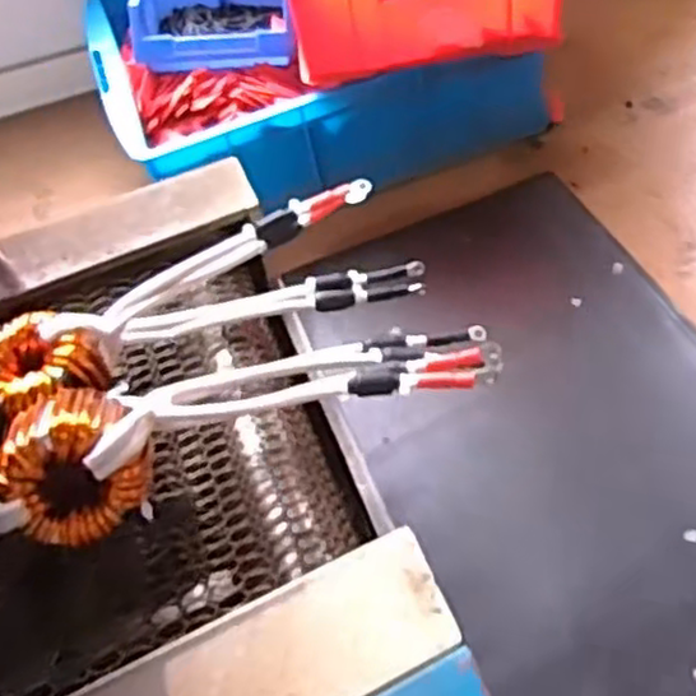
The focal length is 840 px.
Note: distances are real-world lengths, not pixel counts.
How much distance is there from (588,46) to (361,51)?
1.417 feet

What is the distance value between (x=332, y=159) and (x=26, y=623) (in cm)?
55.9

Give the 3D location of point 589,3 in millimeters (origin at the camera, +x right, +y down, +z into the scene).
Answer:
(370, -527, 1190)

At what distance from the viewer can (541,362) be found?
838mm

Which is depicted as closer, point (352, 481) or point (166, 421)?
point (166, 421)

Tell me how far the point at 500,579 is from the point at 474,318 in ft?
0.869

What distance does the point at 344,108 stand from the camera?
906mm

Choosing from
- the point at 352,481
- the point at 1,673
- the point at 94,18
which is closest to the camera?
the point at 1,673

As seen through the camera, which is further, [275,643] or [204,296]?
[204,296]

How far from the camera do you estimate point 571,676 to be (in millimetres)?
665

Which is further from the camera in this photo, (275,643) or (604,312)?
(604,312)

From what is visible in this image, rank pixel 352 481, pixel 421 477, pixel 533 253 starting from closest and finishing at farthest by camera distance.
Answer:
1. pixel 352 481
2. pixel 421 477
3. pixel 533 253

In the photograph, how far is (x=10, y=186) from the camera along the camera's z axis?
3.756ft

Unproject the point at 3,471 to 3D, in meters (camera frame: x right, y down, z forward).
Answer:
(-0.183, 0.061, 0.501)

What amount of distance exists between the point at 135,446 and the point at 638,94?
0.844m

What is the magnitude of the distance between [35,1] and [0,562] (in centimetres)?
81.6

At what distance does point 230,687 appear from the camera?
0.469 m

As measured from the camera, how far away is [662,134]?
40.03 inches

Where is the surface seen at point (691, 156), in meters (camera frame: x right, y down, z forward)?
(0.431, -0.237, 0.988)

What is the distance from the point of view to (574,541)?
0.732m

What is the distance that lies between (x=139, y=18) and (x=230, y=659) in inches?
29.34

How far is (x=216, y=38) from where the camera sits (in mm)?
939

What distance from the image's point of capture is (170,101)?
92.5 cm
